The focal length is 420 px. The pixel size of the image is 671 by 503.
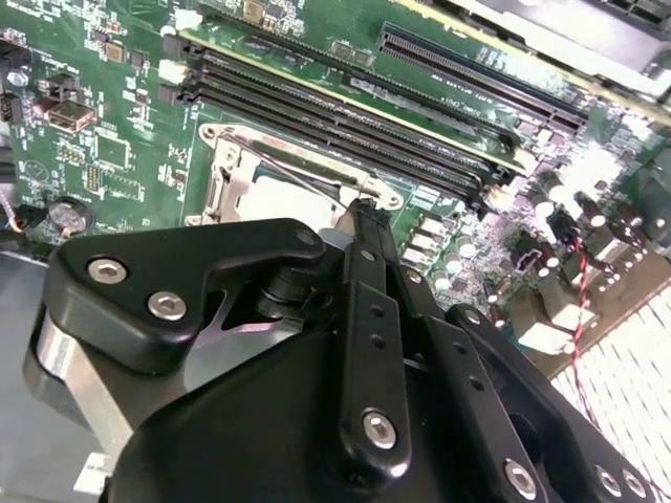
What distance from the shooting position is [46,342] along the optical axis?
0.247 feet

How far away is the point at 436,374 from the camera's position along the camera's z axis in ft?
0.288

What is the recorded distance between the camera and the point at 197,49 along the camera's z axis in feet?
0.521

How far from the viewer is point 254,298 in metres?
0.110

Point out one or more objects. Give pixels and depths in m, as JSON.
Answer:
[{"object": "silvery square cpu cover", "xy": [287, 158], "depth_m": 0.196}, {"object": "green circuit board", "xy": [94, 115], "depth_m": 0.194}]

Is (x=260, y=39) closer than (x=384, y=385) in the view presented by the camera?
No

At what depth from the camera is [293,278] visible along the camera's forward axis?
112 mm

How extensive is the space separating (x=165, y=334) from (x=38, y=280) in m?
0.227

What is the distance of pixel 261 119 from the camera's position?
0.183 m

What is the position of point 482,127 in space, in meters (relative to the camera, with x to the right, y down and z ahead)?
(0.063, -0.051, 0.174)

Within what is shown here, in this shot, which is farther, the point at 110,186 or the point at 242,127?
the point at 110,186

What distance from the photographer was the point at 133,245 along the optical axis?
82 mm

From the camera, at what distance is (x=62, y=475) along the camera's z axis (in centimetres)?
17.9

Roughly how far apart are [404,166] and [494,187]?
4.1cm

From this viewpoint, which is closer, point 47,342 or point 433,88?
point 47,342

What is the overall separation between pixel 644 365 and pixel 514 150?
109mm

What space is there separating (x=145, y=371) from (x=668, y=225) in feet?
0.707

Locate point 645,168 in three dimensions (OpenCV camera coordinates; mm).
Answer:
(140, -36, 185)
